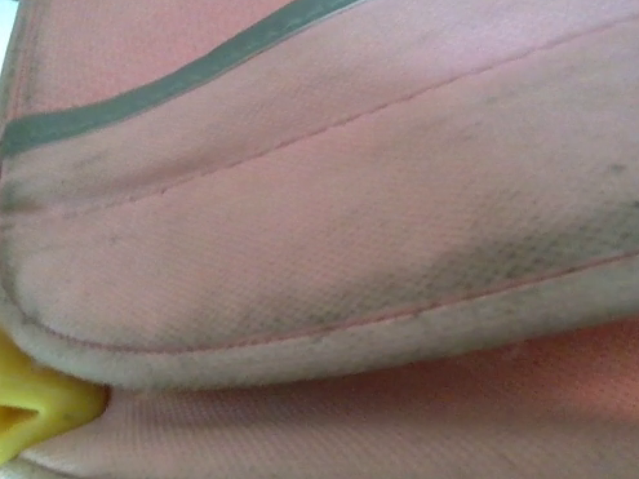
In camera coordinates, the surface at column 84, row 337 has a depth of 6.9 cm.
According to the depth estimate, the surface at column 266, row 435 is 6.1 cm from the camera.
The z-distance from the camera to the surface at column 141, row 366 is 6.6 cm.
